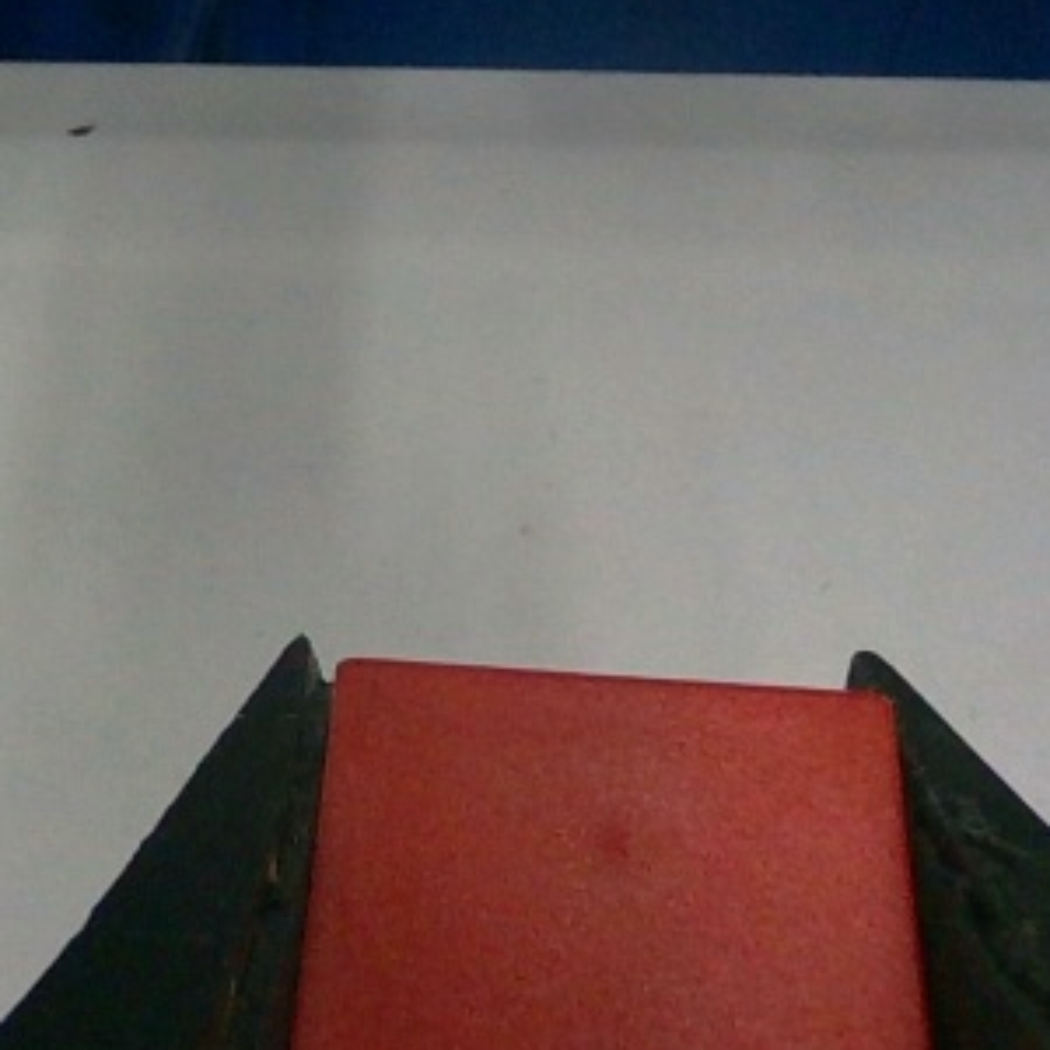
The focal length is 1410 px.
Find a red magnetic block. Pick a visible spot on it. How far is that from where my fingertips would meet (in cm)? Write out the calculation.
Where the fingertips would meet: pixel (583, 695), depth ~ 10.1 cm
Red magnetic block: pixel (610, 936), depth ~ 7.5 cm
Ahead = object depth - fingertip depth = 7.5 - 10.1 = -2.6 cm
Right of the fingertips ~ -0.1 cm
Down from the fingertips ~ 0.7 cm
Total distance = sqrt(ahead**2 + right**2 + down**2) = sqrt((-2.6)**2 + (-0.1)**2 + 0.7**2) = 2.7 cm
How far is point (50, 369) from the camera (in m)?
0.329
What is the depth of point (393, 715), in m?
0.083
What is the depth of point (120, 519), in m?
0.304
